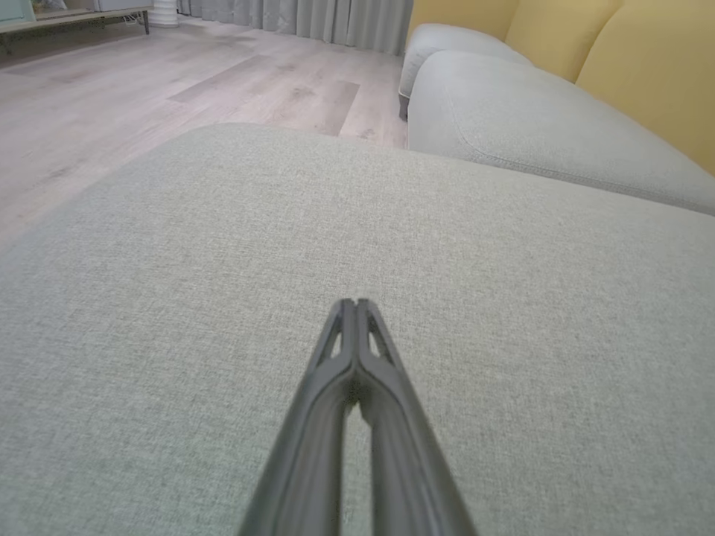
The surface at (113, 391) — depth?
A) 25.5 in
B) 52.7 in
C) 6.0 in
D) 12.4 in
C
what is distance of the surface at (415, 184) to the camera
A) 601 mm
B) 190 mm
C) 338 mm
C
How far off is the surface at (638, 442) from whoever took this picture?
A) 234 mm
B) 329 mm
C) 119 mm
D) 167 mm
D
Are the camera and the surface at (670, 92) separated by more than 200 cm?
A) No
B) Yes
A
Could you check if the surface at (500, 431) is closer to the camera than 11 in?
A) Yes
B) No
A
